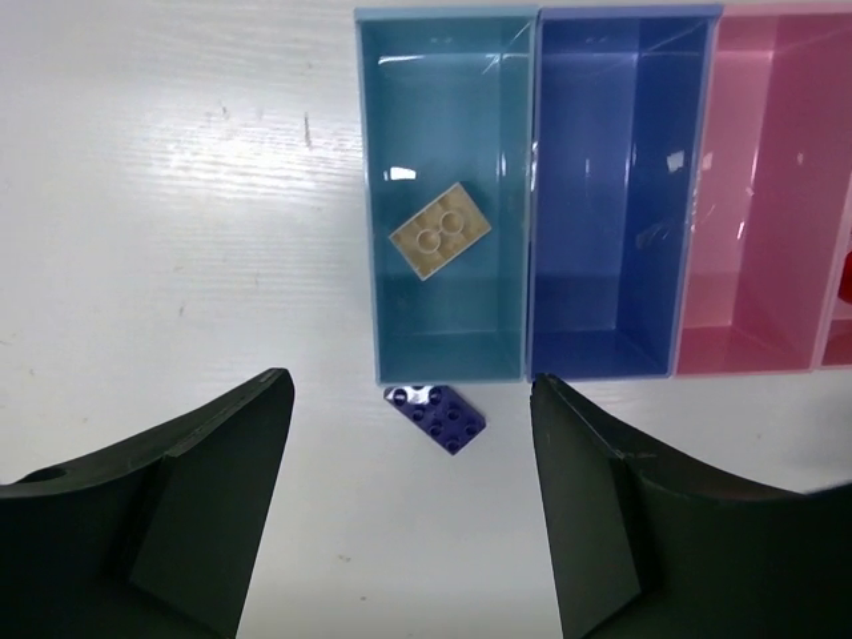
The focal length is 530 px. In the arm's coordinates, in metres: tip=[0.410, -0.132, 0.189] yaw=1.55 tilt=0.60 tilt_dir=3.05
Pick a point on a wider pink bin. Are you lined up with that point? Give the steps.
Wider pink bin: at (770, 220)
Going straight down, the gripper lands at: (403, 273)
Gap right in the picture ≈ 0.203 m
Gap up in the picture ≈ 0.035 m
Picture right, in the arm's axes = (cos(yaw), sin(yaw)) = (cos(1.55), sin(1.55)) = (0.021, 1.000)
Picture up, in the arm's axes = (-sin(yaw), cos(yaw)) = (-1.000, 0.021)
Move = gap right × picture right + gap up × picture up = 0.203 × (0.021, 1.000) + 0.035 × (-1.000, 0.021) = (-0.031, 0.204) m
Goal = tip + move = (0.410, -0.132) + (-0.031, 0.204) = (0.379, 0.072) m
Length of the move = √((-0.031)² + 0.204²) = 0.206 m
Lined up (within 0.02 m)? 0.206 ≥ 0.02, so no
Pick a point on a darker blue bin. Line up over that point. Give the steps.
Darker blue bin: at (622, 72)
Going straight down, the gripper lands at: (403, 273)
Gap right in the picture ≈ 0.118 m
Gap up in the picture ≈ 0.111 m
Picture right, in the arm's axes = (cos(yaw), sin(yaw)) = (cos(1.55), sin(1.55)) = (0.021, 1.000)
Picture up, in the arm's axes = (-sin(yaw), cos(yaw)) = (-1.000, 0.021)
Move = gap right × picture right + gap up × picture up = 0.118 × (0.021, 1.000) + 0.111 × (-1.000, 0.021) = (-0.109, 0.120) m
Goal = tip + move = (0.410, -0.132) + (-0.109, 0.120) = (0.301, -0.012) m
Length of the move = √((-0.109)² + 0.120²) = 0.162 m
Already lined up (within 0.02 m)? 0.162 ≥ 0.02, so no
